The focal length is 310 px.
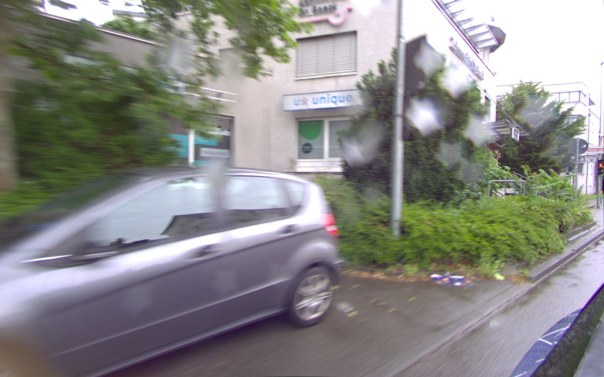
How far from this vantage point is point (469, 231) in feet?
18.1

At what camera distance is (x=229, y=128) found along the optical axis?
12043mm

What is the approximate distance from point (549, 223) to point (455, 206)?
7.06 feet

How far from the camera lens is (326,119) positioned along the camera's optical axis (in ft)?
39.8

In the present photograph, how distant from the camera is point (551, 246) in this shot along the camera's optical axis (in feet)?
22.0

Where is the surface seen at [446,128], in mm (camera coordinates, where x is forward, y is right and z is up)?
(6454, 3069, 1132)

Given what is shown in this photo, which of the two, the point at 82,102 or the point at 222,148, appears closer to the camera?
the point at 82,102

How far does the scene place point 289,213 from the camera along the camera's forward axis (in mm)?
3151

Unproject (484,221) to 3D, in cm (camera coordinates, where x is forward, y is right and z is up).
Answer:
(580, 347, -66)

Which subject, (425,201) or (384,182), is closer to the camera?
(425,201)

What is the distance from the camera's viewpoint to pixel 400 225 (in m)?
5.43

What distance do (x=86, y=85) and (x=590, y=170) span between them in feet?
183

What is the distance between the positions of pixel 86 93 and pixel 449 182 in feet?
21.5

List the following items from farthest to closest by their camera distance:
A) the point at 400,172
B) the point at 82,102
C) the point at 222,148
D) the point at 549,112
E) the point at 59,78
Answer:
1. the point at 549,112
2. the point at 222,148
3. the point at 400,172
4. the point at 82,102
5. the point at 59,78

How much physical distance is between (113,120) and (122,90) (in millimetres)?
833

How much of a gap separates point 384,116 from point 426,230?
8.84 ft

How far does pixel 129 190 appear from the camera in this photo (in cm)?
221

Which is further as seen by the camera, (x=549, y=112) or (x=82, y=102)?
(x=549, y=112)

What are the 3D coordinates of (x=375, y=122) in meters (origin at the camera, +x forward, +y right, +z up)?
(6.76, 1.68, 1.30)

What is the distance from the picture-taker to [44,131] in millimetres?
4337

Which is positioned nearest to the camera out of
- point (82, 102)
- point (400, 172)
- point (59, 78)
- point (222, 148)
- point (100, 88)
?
point (59, 78)

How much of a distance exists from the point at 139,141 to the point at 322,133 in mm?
7873

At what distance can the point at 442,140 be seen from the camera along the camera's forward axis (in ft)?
21.1
